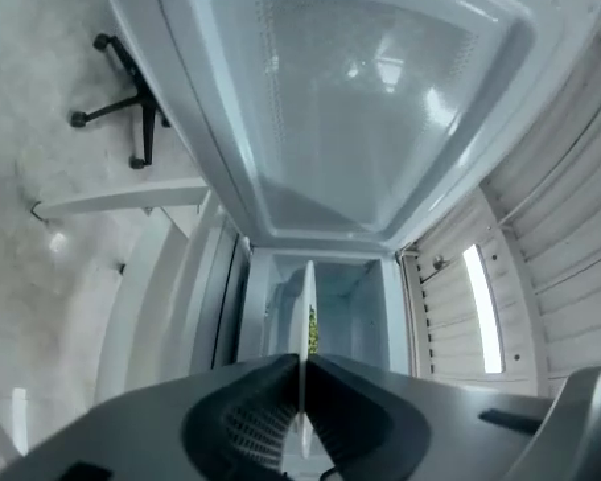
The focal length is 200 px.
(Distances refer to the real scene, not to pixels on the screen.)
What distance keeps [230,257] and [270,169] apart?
13.3cm

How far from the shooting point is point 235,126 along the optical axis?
0.118m

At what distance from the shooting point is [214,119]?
110 millimetres

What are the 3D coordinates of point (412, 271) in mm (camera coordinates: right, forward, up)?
(1838, 2965, -487)

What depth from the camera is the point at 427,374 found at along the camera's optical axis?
2166mm

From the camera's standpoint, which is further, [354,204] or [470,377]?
[470,377]

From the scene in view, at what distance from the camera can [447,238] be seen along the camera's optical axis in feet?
7.715

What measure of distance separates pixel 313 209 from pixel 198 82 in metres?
0.143

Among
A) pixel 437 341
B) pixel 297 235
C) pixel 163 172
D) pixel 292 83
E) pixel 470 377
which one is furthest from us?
pixel 437 341

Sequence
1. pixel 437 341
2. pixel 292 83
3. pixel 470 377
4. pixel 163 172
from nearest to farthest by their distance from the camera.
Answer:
pixel 292 83 < pixel 163 172 < pixel 470 377 < pixel 437 341

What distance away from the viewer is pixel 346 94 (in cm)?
10.0

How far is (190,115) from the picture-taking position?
0.105 meters

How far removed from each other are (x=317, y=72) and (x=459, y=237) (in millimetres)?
2832

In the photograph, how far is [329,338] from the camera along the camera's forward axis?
0.411 metres

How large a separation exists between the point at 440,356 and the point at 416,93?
3.148 metres

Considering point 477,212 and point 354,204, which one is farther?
point 477,212

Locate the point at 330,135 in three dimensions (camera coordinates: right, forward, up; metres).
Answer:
(0.020, 0.126, 0.071)

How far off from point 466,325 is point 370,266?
2.509m

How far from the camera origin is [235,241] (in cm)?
25.4

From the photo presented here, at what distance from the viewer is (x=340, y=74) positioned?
0.291 ft

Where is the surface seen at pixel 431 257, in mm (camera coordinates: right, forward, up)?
(1983, 2687, -225)

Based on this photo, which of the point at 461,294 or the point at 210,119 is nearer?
the point at 210,119

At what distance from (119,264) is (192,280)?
0.837 m
